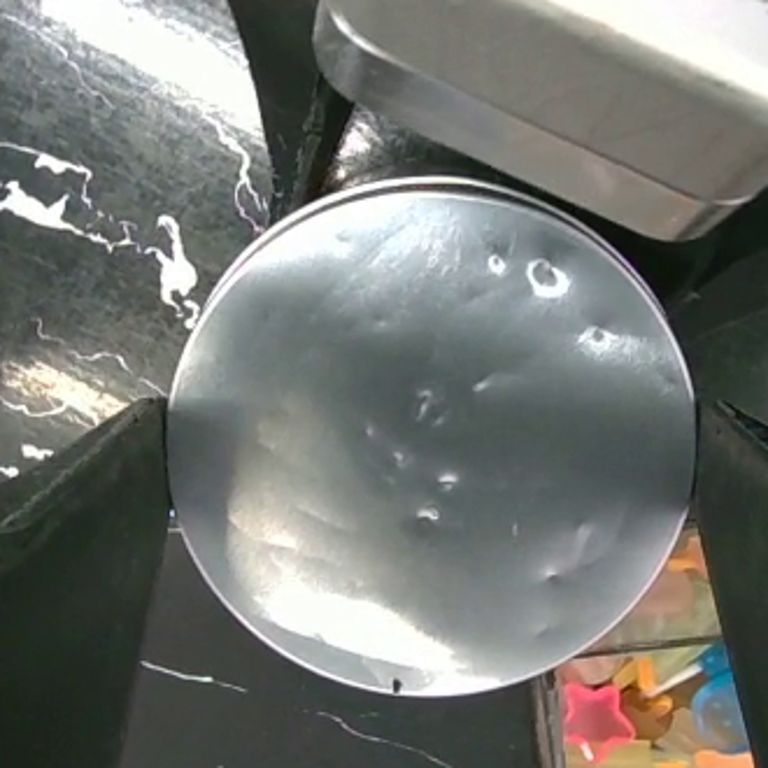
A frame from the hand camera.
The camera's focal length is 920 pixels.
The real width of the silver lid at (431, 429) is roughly 8.1 cm.
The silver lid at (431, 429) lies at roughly 14.0 cm from the camera.
